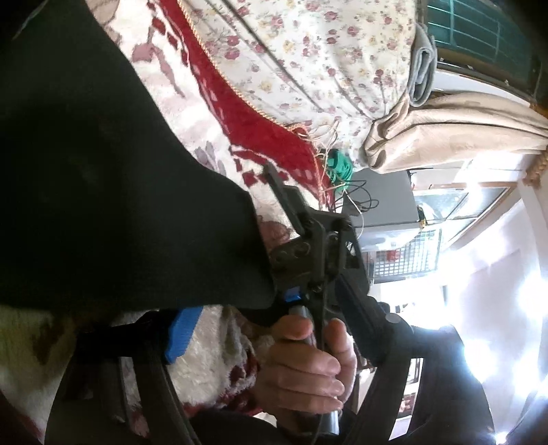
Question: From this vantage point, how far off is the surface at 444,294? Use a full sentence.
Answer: From where the picture was taken, the surface at 444,294 is about 317.4 cm away.

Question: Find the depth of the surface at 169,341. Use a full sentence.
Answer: Relative to the camera, the surface at 169,341 sits at a depth of 6.5 cm.

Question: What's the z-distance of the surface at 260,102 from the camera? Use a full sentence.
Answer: The image puts the surface at 260,102 at a depth of 36.3 cm.

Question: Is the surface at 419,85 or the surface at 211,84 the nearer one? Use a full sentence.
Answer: In this photo, of the surface at 419,85 and the surface at 211,84, the one closer to the camera is the surface at 211,84.

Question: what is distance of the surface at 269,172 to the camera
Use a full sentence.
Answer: Judging by eye, the surface at 269,172 is 13.7 cm from the camera.

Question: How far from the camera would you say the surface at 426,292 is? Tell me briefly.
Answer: The scene depth at the surface at 426,292 is 329.3 cm.

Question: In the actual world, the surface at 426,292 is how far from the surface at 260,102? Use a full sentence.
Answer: Measured point to point, the surface at 426,292 and the surface at 260,102 are 465.3 cm apart.

